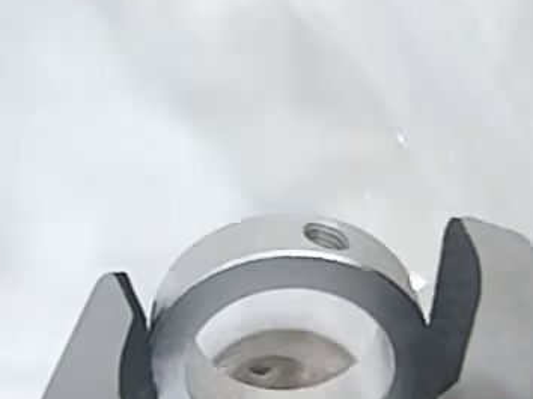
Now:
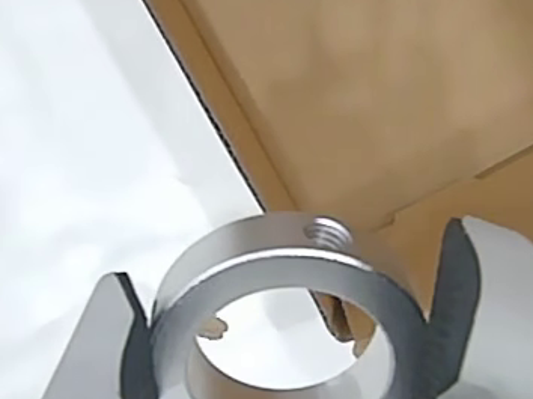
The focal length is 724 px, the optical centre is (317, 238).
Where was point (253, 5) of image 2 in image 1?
out of view
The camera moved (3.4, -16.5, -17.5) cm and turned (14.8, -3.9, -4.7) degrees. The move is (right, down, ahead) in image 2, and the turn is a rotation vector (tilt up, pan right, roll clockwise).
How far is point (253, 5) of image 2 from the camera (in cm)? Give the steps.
Match in image 1: out of view, so can't triangulate
Estimated depth ≈ 30.5 cm
